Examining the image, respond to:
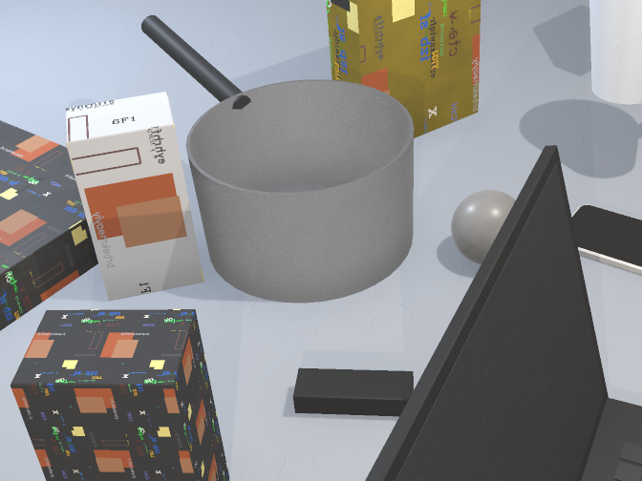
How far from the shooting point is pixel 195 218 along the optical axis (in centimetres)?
94.4

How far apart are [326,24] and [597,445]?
0.80 metres

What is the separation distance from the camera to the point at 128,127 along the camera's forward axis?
76.4cm

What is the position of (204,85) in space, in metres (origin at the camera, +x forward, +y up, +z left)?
(0.928, 0.151, 0.113)

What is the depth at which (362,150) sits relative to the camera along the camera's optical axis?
936mm

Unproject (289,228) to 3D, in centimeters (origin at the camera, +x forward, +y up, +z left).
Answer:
(77.6, 1.0, 2.5)

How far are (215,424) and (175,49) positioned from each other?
0.46 metres

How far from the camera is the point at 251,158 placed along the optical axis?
942mm

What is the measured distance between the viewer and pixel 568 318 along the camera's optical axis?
61.2 centimetres

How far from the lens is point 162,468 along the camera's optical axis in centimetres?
57.3

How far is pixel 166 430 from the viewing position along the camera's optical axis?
553 mm

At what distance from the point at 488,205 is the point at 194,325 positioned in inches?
12.95

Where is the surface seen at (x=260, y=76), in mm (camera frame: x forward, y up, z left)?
(1186, 204, 76)

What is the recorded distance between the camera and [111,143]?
0.76 meters

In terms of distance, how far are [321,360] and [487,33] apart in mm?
636

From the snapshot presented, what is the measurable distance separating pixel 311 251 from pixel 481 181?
24.7cm

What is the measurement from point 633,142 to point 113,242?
54.8cm

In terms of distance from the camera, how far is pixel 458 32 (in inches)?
39.27
